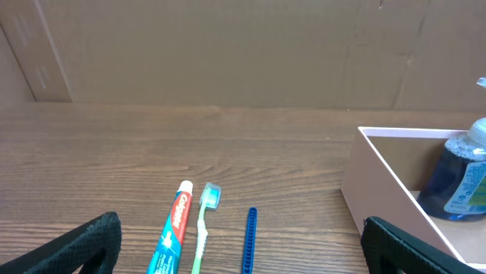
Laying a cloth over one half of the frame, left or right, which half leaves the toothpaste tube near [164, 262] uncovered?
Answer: Right
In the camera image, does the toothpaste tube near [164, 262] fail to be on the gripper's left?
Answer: No
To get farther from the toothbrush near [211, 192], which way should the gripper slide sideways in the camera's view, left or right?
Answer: Right
